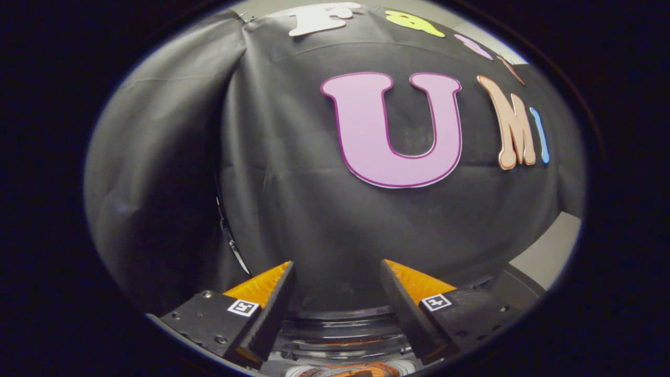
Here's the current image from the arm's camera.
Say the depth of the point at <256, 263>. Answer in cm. about 31.0 cm
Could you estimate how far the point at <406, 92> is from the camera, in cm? about 28.3 cm
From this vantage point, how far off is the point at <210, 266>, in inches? about 9.3 in
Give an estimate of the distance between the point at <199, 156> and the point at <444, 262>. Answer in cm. about 62.1 cm
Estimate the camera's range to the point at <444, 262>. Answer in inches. about 14.4 in
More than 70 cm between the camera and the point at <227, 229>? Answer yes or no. no
